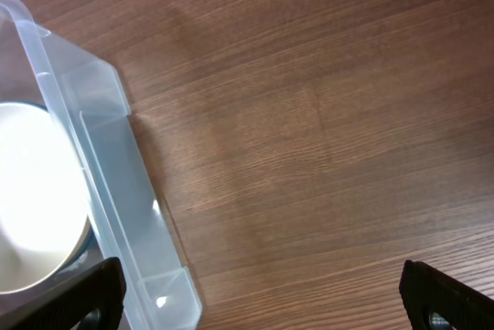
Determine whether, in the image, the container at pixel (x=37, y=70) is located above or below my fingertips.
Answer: The container at pixel (x=37, y=70) appears above the fingertips in the image.
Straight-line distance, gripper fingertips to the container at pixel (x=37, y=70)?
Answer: 25.1 centimeters, roughly.
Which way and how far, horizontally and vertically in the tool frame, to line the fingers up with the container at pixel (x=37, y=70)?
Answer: Move 18.3 centimeters to the left and 4.2 centimeters up.
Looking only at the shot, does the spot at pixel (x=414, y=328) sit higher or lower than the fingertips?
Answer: In the shot, the spot at pixel (x=414, y=328) appears lower than the fingertips.
